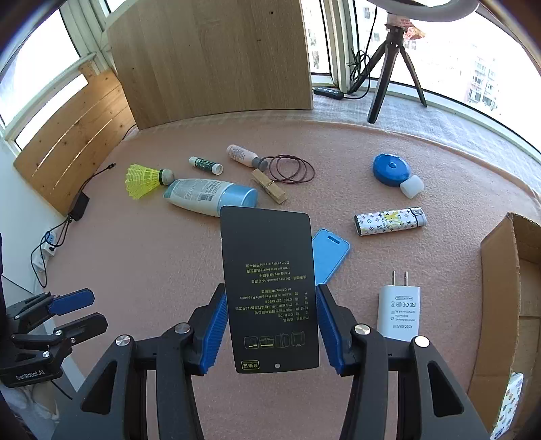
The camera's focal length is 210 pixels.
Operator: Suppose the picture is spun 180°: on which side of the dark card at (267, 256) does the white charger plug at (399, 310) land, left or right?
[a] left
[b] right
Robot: a
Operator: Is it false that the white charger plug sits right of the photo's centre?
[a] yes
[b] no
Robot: b
